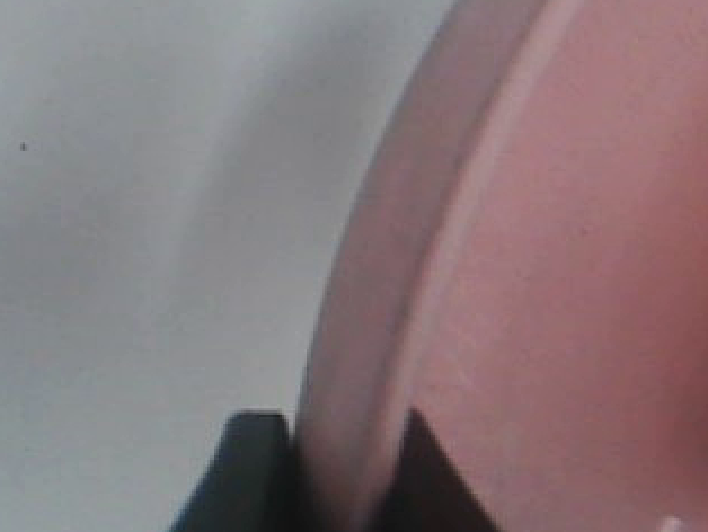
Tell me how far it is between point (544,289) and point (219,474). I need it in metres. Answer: 0.06 m
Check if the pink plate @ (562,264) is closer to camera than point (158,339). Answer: yes
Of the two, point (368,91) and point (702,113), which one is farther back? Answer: point (368,91)
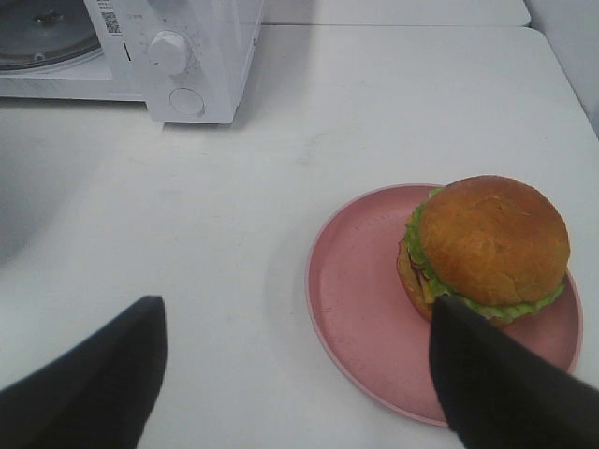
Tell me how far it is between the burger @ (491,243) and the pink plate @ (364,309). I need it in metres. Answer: 0.12 m
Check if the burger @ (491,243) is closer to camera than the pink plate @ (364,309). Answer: yes
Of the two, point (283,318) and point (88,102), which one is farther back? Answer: point (88,102)
